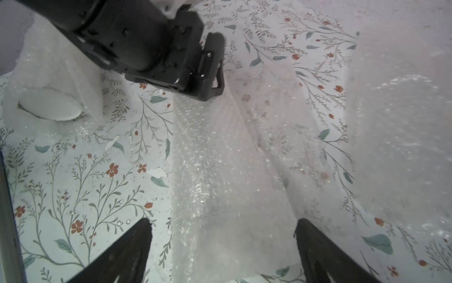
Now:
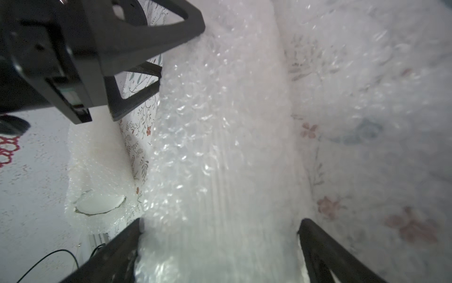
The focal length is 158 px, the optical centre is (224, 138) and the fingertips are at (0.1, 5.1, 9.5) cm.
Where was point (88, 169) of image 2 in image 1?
[69, 71]
